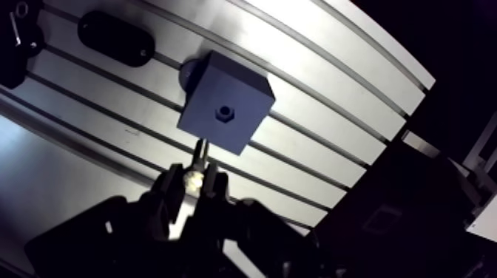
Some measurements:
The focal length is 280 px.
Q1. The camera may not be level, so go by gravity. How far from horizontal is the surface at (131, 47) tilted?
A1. 10 deg

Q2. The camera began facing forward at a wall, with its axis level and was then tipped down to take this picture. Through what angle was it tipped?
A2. 60 deg

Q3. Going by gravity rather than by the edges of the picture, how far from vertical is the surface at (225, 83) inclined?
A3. 85 deg

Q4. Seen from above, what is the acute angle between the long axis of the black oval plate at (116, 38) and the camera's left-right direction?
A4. 33 deg

